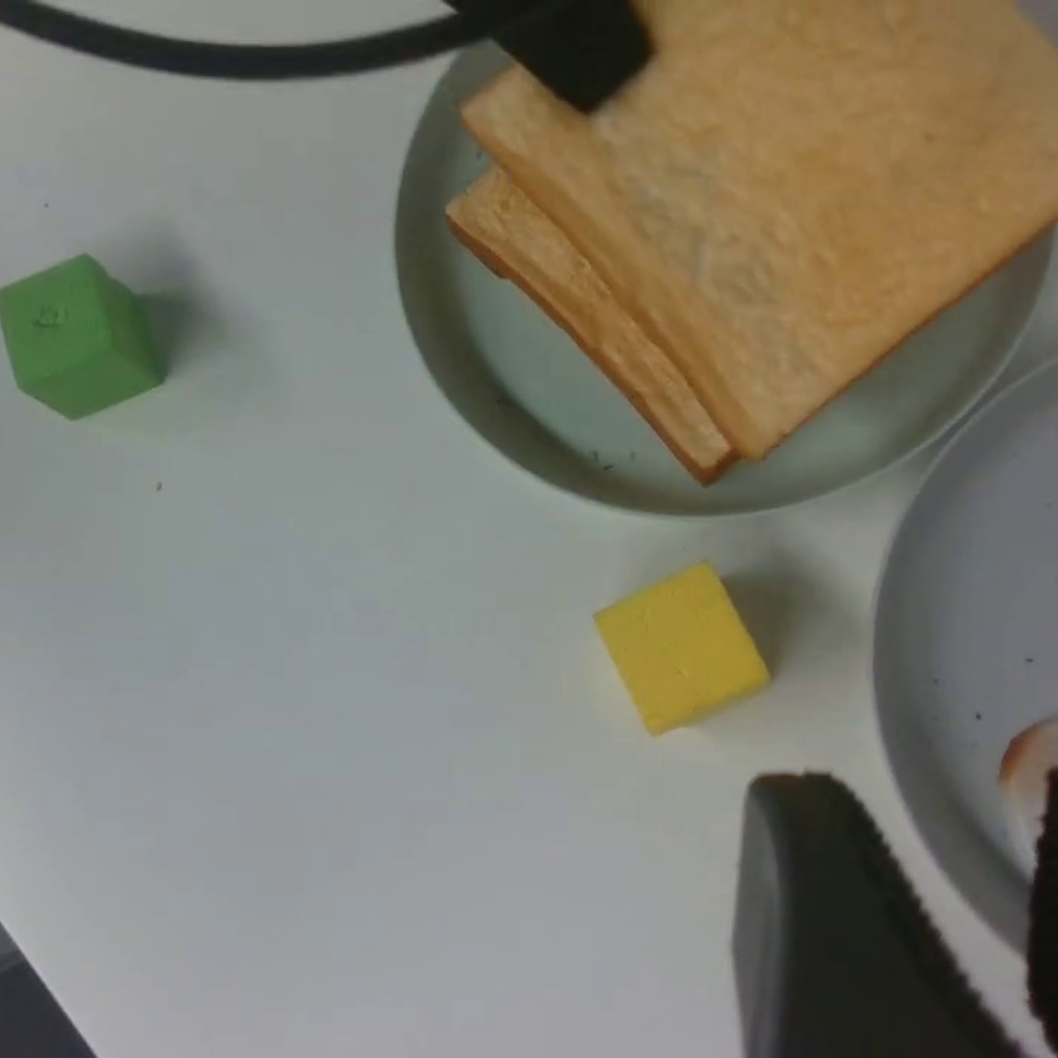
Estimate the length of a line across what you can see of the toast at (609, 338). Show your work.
Actual size ≈ 11.1 cm
Edges: (467, 192), (729, 461)
Size in the image = √((729 − 467)² + (461 − 192)²) = 376 px
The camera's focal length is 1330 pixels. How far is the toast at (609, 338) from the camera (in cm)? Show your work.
Distance = focal length × actual size ÷ size in the image = 1330 × 11.1 ÷ 376 = 39.3 cm
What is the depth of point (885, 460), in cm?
36.2
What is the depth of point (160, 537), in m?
0.43
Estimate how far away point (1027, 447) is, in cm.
36.4
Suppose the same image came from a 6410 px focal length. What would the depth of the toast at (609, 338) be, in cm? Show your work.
Distance = focal length × actual size ÷ size in the image = 6410 × 11.1 ÷ 376 = 189.2 cm
